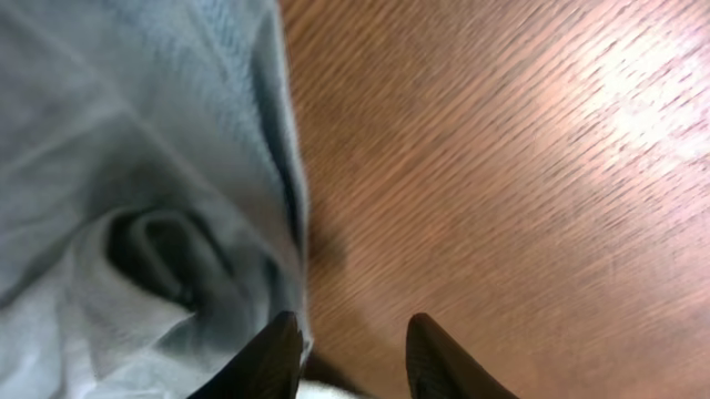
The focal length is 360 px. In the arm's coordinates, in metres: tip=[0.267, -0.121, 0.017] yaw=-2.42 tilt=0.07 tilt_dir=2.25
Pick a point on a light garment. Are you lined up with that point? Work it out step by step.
Light garment: pixel (151, 173)
Spot straight below the gripper: (352, 263)
Offset right in the image ≈ -0.060 m
Offset up in the image ≈ 0.032 m
Image right, in the arm's axes = (cos(yaw), sin(yaw)) = (cos(-2.42), sin(-2.42)) = (-0.751, -0.661)
Image up, in the arm's axes = (-sin(yaw), cos(yaw)) = (0.661, -0.751)
Move = offset right * image right + offset up * image up = -0.060 * (-0.751, -0.661) + 0.032 * (0.661, -0.751) = (0.066, 0.016) m
Target = tip + move = (0.267, -0.121) + (0.066, 0.016) = (0.333, -0.105) m
Length of the move = sqrt(0.066^2 + 0.016^2) = 0.068 m
Lined up (within 0.02 m)? 0.068 >= 0.02, so no
